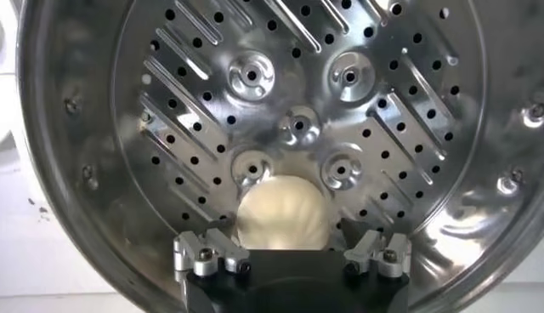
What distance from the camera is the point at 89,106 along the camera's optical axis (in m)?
0.181

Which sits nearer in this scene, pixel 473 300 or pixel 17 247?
pixel 473 300

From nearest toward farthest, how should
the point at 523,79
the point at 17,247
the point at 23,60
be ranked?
the point at 23,60 < the point at 523,79 < the point at 17,247

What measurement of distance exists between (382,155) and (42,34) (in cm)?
22.9

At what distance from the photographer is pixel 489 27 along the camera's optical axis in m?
0.185

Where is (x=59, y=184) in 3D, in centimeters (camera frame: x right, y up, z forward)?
(-12.3, -1.5, 15.8)

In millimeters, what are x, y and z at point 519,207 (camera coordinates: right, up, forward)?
(156, -32, 176)

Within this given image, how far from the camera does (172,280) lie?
21.0 centimetres

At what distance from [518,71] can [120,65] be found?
269 mm

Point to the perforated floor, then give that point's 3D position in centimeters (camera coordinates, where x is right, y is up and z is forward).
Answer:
(274,92), at (-0.1, 4.9, 20.8)

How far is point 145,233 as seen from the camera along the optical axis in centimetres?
21.5

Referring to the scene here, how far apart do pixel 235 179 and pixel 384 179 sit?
0.409 feet

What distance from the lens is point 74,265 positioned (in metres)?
0.437

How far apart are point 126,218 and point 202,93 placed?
0.355 feet

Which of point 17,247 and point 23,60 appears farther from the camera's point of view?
point 17,247

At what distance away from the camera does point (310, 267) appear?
0.151 m

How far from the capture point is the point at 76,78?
0.546 feet

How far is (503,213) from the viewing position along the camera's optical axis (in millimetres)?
185
